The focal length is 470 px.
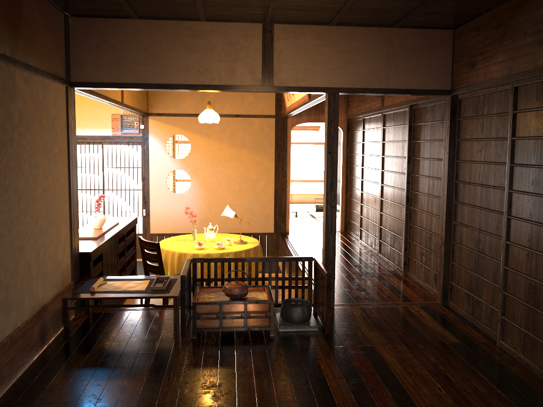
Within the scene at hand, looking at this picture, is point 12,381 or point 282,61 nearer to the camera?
point 12,381

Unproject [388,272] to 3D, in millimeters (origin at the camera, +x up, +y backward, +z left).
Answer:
(-1003, -5729, -1425)

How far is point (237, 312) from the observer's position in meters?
3.70

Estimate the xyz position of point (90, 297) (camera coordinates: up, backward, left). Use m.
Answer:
(-0.83, -3.64, 1.40)

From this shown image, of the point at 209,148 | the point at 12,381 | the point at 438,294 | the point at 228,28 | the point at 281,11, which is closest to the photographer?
the point at 12,381

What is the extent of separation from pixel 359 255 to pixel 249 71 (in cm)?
343

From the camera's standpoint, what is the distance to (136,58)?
408cm

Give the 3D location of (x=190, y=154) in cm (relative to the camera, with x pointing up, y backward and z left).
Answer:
(61, -803, 139)

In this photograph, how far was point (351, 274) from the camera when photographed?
5.62 meters

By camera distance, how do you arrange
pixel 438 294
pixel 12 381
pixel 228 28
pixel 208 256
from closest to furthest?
pixel 12 381 < pixel 228 28 < pixel 438 294 < pixel 208 256

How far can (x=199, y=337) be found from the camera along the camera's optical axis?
12.2ft

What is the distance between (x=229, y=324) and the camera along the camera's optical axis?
146 inches

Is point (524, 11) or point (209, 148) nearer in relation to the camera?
point (524, 11)

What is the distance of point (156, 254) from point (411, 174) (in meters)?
2.99

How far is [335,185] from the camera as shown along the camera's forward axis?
4334 millimetres

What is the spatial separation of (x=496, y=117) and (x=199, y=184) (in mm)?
5324

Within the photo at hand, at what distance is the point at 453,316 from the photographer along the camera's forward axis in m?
4.24

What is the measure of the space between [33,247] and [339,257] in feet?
13.5

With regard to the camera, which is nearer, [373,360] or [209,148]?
[373,360]

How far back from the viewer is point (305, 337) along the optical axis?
374 centimetres

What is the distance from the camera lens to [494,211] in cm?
373

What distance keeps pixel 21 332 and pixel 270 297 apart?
178 centimetres

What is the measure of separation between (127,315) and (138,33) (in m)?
2.48
